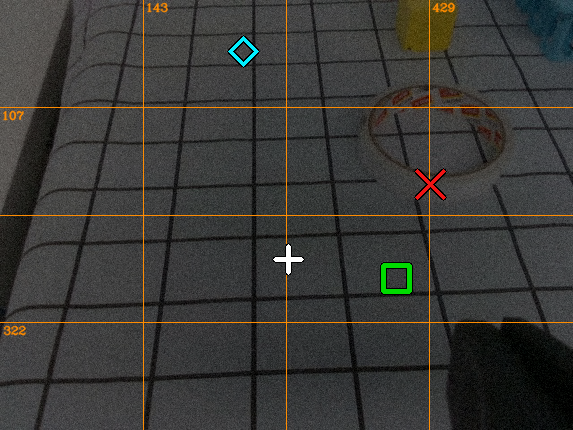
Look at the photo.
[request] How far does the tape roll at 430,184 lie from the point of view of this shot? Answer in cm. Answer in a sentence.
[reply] Judging by eye, the tape roll at 430,184 is 33 centimeters from the camera.
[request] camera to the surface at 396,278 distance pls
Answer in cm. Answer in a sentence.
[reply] From the viewpoint of this photo, the surface at 396,278 is 30 centimeters away.
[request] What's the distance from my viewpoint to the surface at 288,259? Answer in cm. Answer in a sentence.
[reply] Along the camera's viewing axis, the surface at 288,259 is 31 centimeters out.
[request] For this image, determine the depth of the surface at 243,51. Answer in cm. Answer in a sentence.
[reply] Measured from the camera, the surface at 243,51 is 44 centimeters away.
